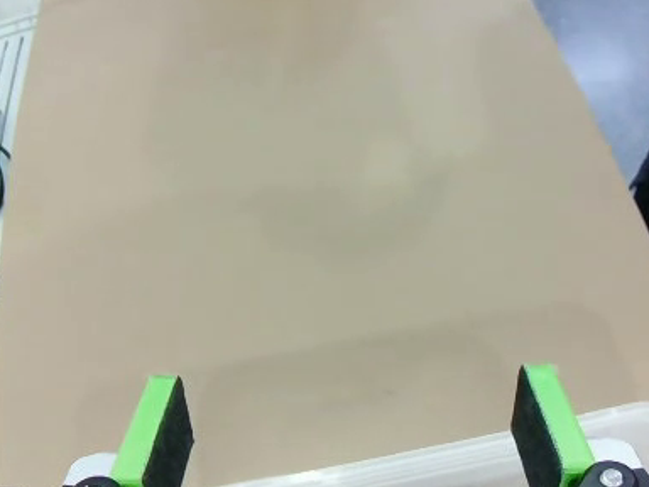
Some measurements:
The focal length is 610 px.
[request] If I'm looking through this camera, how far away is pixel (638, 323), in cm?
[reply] 46.2 cm.
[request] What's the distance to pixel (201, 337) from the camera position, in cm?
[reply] Looks like 49.3 cm.
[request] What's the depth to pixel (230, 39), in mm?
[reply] Approximately 646 mm.
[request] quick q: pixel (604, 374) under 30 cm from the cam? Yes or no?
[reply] No
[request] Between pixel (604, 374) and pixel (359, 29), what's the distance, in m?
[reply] approx 0.426 m
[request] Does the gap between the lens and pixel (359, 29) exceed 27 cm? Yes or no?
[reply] Yes
